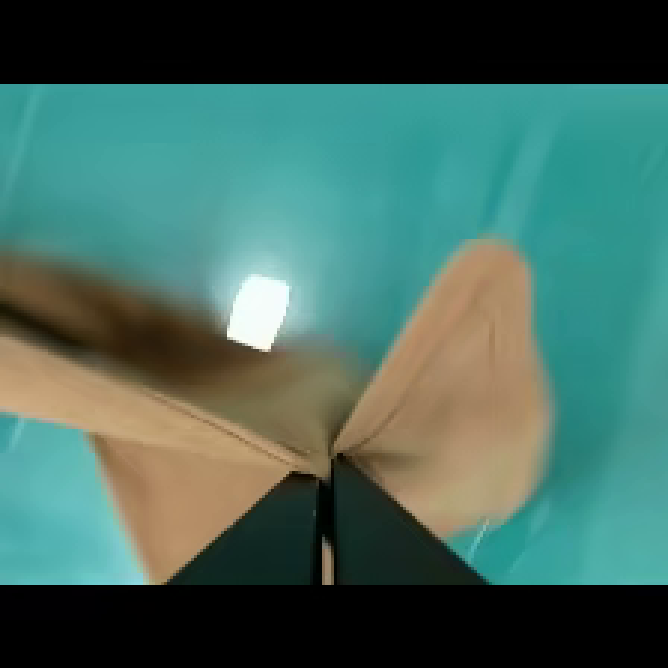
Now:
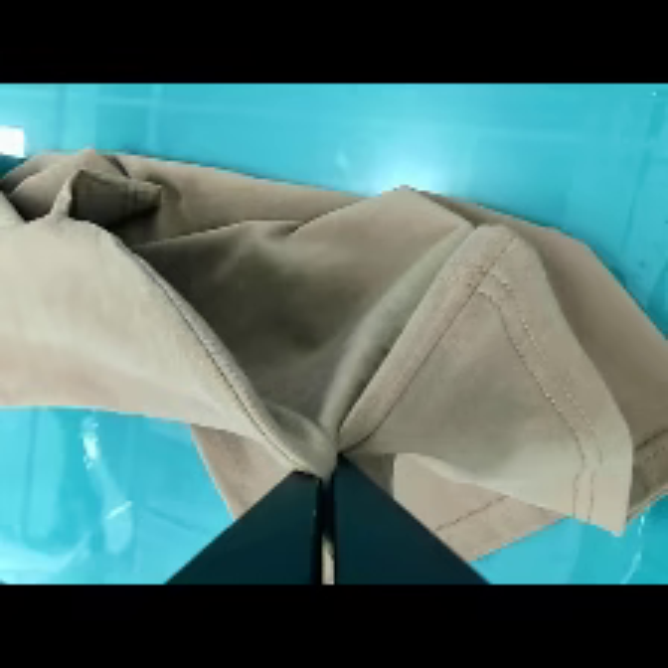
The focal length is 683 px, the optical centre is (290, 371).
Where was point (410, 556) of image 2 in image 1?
on the gripper
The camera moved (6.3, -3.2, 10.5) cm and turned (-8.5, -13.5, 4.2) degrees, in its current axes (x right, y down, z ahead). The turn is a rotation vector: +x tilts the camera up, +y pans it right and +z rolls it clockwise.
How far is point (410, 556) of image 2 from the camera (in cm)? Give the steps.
Same point in image 1: it moves with the camera, so can't triangulate
Depth by eye ≈ 11.1 cm
